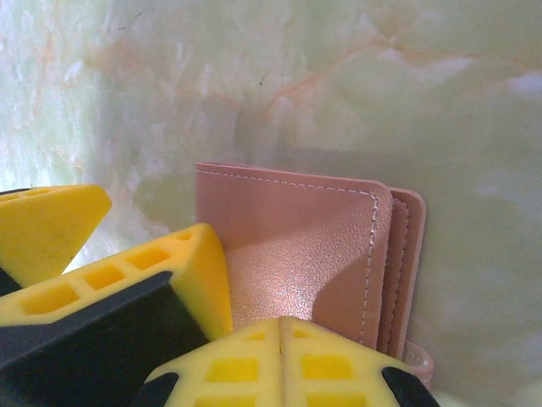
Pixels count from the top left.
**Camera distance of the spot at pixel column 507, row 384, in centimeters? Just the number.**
7.7

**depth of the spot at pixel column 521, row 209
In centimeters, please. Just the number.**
7.0

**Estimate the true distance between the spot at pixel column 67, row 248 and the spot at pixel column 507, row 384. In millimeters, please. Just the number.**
186

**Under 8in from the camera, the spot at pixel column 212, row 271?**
Yes.

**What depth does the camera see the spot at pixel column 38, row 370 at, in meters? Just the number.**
0.057

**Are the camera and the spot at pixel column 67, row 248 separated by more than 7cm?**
Yes.

